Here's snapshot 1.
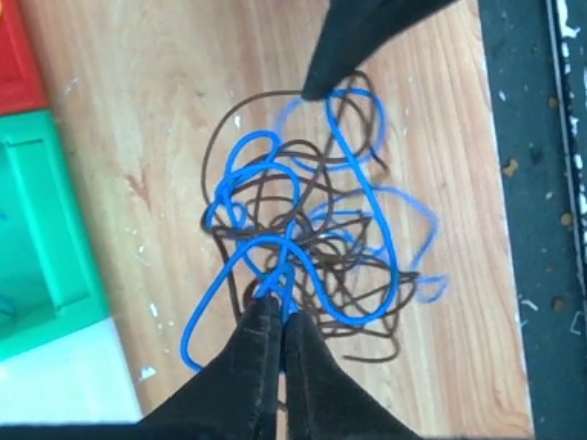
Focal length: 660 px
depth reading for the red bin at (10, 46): 34.8 cm
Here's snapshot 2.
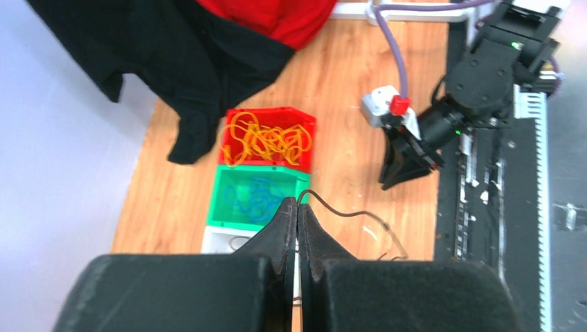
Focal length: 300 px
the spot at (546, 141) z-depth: 51.2 cm
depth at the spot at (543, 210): 48.5 cm
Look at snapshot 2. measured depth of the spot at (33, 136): 54.3 cm
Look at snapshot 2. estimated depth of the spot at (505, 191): 50.8 cm
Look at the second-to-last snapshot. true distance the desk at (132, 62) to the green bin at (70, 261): 11.8 cm
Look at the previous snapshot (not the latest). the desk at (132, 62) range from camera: 37.8 cm
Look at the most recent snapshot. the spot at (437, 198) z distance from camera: 54.3 cm
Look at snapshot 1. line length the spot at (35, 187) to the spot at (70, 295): 6.1 cm
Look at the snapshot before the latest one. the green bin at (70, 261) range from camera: 36.3 cm
